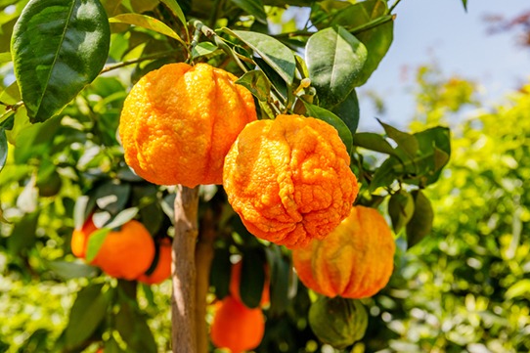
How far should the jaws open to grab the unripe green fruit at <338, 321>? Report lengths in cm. about 4 cm
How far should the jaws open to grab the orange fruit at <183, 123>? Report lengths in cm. about 8 cm
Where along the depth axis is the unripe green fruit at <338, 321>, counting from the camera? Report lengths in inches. about 33 in
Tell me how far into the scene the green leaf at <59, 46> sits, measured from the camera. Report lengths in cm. about 58 cm
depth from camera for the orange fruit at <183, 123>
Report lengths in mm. about 605 mm
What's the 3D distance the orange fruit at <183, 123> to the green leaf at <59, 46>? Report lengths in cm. about 8 cm
